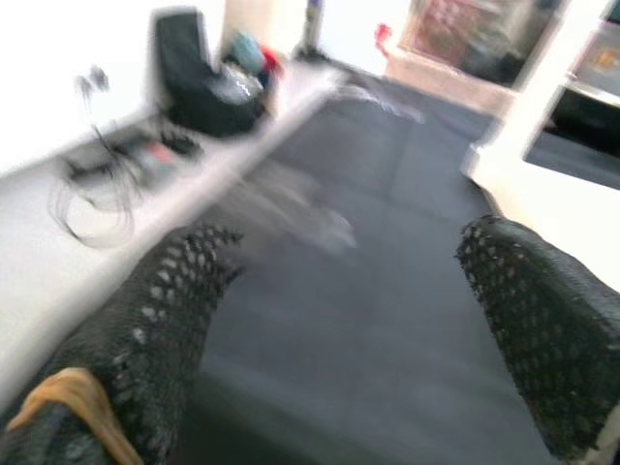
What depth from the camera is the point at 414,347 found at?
0.260 metres

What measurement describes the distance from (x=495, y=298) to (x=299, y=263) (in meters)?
0.223

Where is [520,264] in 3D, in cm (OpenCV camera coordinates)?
(4.0, 0.7, 7.6)

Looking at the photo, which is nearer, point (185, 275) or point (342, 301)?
point (185, 275)

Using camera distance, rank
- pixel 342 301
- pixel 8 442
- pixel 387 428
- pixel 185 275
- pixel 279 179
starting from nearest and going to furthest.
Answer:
1. pixel 8 442
2. pixel 185 275
3. pixel 387 428
4. pixel 342 301
5. pixel 279 179

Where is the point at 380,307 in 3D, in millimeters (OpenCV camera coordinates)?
(47, 56, 283)

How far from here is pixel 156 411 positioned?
2.40 inches

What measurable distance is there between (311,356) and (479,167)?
1.313 feet

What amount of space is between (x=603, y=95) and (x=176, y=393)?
3.623 ft

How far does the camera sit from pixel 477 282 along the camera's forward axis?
91 mm

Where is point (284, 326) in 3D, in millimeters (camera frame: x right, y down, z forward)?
(-20, 61, 247)

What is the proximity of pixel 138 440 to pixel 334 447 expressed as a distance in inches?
6.37

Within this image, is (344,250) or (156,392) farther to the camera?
(344,250)

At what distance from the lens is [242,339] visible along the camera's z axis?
23.1cm

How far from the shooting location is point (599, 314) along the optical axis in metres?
0.061

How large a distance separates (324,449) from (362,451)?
0.067 feet

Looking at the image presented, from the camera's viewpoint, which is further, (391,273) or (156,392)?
(391,273)

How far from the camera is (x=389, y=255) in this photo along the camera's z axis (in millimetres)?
338

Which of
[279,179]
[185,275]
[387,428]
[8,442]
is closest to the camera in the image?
[8,442]

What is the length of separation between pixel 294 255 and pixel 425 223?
0.161m

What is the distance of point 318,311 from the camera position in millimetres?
265

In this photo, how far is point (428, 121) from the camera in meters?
0.685

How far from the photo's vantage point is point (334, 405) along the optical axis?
0.213 m
